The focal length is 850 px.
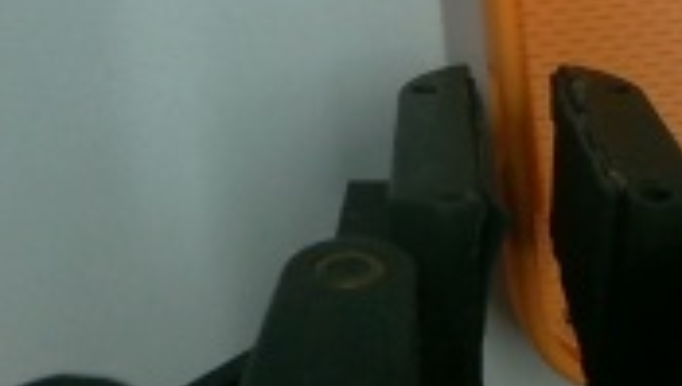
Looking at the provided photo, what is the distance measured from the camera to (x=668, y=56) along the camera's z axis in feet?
0.38

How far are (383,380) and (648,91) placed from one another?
2.94 inches

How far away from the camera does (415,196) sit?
0.245 feet

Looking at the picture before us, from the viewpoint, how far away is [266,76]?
4.60 inches

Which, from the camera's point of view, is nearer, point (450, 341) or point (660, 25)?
point (450, 341)

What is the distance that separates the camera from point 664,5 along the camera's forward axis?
113 mm

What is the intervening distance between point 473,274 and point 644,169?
0.02 metres

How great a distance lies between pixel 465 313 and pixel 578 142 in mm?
22

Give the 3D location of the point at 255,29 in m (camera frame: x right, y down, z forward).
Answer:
(-0.011, -0.022, 0.116)

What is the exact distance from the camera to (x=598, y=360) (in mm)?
79

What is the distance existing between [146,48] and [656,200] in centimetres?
7.2

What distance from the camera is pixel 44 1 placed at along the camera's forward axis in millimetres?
115

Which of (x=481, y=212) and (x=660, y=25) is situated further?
(x=660, y=25)

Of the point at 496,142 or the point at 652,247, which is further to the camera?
the point at 496,142

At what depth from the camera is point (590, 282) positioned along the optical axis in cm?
8.0

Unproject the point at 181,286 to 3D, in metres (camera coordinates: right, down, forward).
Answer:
(-0.021, 0.012, 0.122)

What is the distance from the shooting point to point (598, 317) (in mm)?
78

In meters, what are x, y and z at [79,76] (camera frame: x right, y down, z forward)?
(-0.035, -0.016, 0.117)

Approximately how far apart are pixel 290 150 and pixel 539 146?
36 millimetres

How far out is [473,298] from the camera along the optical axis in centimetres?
7.5

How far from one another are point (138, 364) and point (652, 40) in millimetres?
85
